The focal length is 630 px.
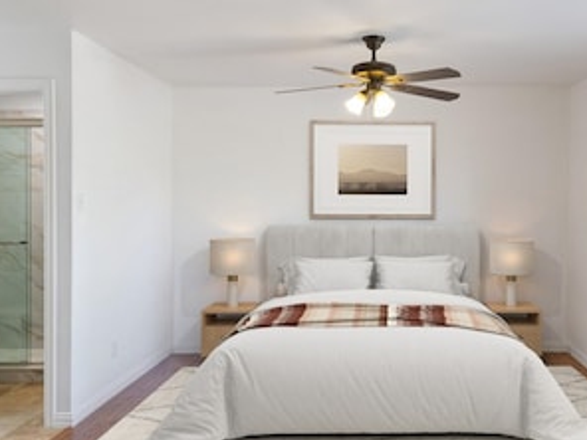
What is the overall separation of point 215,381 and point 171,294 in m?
2.45

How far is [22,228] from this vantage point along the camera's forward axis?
585cm

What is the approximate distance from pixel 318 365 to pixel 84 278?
166 centimetres

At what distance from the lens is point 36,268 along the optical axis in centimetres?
586

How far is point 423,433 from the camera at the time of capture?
346 cm

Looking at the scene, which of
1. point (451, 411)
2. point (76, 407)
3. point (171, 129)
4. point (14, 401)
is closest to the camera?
point (451, 411)

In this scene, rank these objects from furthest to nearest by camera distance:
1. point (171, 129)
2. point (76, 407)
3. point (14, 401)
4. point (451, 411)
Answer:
point (171, 129) → point (14, 401) → point (76, 407) → point (451, 411)

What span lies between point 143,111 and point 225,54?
1027 millimetres

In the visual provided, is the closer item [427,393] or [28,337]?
[427,393]

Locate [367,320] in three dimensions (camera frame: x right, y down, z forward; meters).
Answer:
(0.47, 0.61, 3.81)

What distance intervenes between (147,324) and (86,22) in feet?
8.16

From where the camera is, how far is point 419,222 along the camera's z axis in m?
5.59

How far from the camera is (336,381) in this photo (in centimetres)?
347

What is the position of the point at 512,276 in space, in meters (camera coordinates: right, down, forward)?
(1.88, 0.48, 5.20)

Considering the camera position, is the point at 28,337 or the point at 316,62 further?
the point at 28,337

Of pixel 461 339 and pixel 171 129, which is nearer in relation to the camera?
pixel 461 339

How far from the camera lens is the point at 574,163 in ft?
17.3

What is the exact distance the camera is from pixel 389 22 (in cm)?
351

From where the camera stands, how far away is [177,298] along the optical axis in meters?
5.84

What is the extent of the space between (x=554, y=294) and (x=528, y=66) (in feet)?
6.89

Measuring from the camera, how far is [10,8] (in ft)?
11.8

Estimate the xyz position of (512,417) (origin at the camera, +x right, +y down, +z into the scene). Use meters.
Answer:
(1.20, 1.07, 3.33)

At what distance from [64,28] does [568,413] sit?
3663 millimetres
